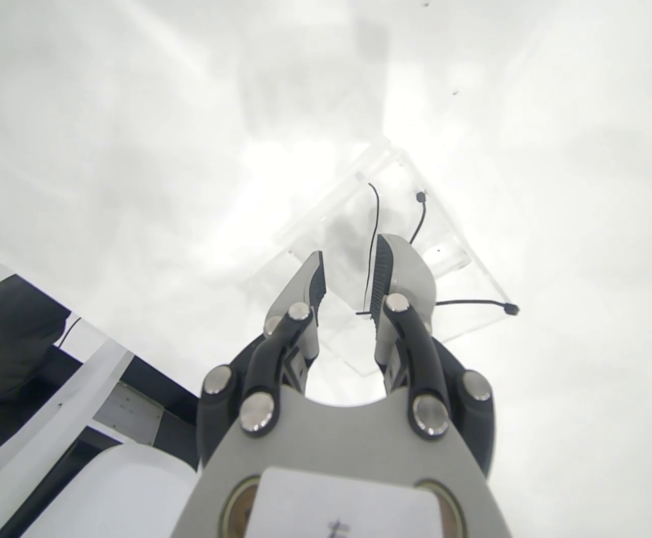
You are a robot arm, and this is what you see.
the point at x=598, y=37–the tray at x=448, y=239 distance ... 10.0cm
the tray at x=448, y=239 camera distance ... 13.7cm
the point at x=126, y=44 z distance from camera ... 10.2cm
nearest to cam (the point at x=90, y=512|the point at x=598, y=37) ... The point at x=598, y=37
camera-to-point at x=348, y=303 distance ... 16.8cm
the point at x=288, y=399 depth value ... 6.1cm
